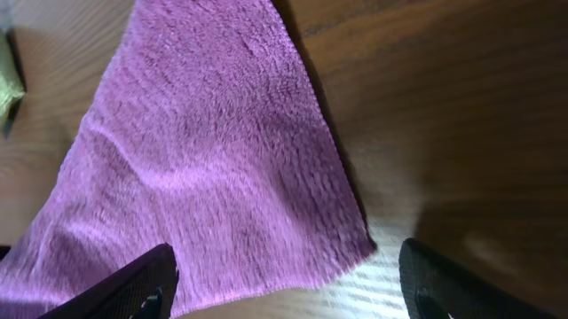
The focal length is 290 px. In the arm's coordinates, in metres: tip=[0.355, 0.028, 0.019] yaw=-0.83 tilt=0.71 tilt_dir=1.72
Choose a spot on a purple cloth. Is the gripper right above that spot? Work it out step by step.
Purple cloth: pixel (201, 171)
Where the gripper would land: (319, 241)
Error right in the picture: about -0.066 m
Error up in the picture: about 0.025 m
Picture right, in the arm's axes = (cos(yaw), sin(yaw)) = (cos(-0.83), sin(-0.83)) = (0.675, -0.738)
Picture up, in the arm's axes = (-sin(yaw), cos(yaw)) = (0.738, 0.675)
Move = error right * picture right + error up * picture up = -0.066 * (0.675, -0.738) + 0.025 * (0.738, 0.675) = (-0.026, 0.066) m
New position = tip + move = (0.355, 0.028) + (-0.026, 0.066) = (0.329, 0.094) m
Length of the move = sqrt((-0.026)^2 + 0.066^2) = 0.071 m
Lined up (within 0.02 m)? 0.071 >= 0.02, so no
